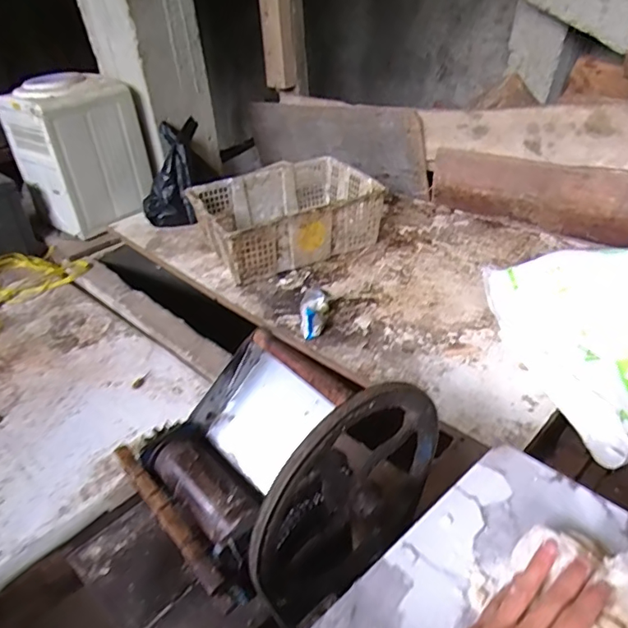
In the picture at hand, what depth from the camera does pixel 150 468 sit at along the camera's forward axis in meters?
0.598

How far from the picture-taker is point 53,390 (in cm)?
108.5

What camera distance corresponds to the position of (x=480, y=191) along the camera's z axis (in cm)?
153.9

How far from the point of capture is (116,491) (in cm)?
86.7

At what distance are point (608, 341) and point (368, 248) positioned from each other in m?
0.678

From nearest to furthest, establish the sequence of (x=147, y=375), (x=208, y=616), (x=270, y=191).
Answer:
(x=208, y=616) → (x=147, y=375) → (x=270, y=191)

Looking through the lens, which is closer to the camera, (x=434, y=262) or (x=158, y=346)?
(x=158, y=346)

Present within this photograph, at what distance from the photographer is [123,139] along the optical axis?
62.97 inches

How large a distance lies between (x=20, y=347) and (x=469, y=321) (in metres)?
1.024

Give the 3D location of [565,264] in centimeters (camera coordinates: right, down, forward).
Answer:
(46.7, -9.2, 95.9)

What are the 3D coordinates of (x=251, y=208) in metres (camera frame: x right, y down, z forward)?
(-0.184, -0.313, 1.533)

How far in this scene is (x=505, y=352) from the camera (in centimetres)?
102.3

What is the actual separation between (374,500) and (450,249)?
996 mm

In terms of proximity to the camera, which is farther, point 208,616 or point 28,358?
point 28,358

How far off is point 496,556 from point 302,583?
0.198m

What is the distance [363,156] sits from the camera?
6.092 feet

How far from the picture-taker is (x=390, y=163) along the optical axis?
175.4cm

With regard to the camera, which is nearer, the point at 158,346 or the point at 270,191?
the point at 158,346

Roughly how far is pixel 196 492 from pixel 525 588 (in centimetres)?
32.7

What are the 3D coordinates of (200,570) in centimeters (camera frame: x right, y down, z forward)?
(-10.6, 24.0, 48.3)

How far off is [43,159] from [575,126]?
4.850 ft

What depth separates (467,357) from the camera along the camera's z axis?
3.376 feet

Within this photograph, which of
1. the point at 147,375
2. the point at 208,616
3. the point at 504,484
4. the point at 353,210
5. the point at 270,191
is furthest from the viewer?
the point at 270,191
